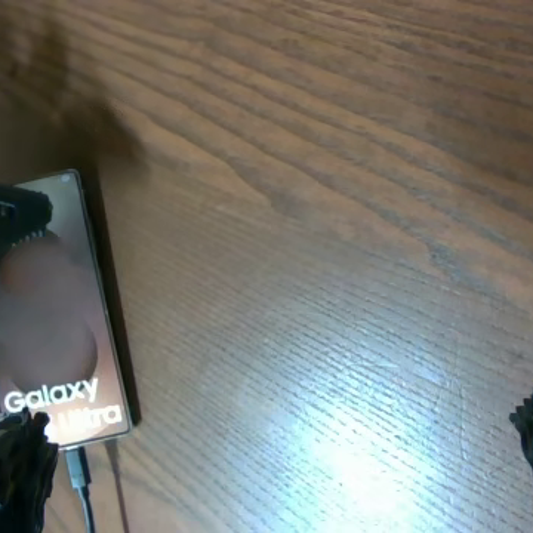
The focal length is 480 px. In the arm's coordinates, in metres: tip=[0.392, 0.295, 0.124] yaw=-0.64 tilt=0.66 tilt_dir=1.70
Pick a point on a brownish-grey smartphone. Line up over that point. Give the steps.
Brownish-grey smartphone: pixel (39, 290)
Where the gripper would land: (407, 352)
Offset right in the picture ≈ -0.209 m
Offset up in the picture ≈ 0.023 m
Picture right, in the arm's axes = (cos(yaw), sin(yaw)) = (cos(-0.64), sin(-0.64)) = (0.802, -0.597)
Picture up, in the arm's axes = (-sin(yaw), cos(yaw)) = (0.597, 0.802)
Move = offset right · picture right + offset up · picture up = -0.209 · (0.802, -0.597) + 0.023 · (0.597, 0.802) = (-0.154, 0.143) m
Goal = tip + move = (0.392, 0.295) + (-0.154, 0.143) = (0.238, 0.438) m
Length of the move = √((-0.154)² + 0.143²) = 0.210 m
Lined up to begin with (within 0.02 m)? 0.210 ≥ 0.02, so no
